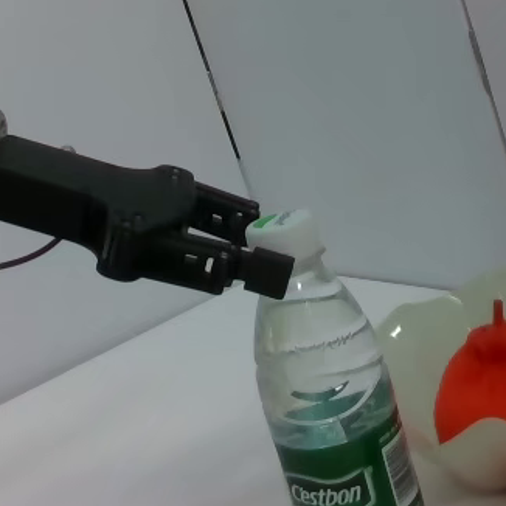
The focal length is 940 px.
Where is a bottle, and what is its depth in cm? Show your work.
Location: (326, 393)
Edges: (259, 387), (379, 355)
Size in pixels = √((379 - 259)² + (387 - 355)²) = 124 px
Physical size ≈ 5.7 cm
Depth = focal length × physical size / size in pixels = 940 × 5.7 / 124 = 43.2 cm
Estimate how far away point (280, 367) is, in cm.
41.6
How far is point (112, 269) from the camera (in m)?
0.403
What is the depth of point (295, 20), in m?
0.829
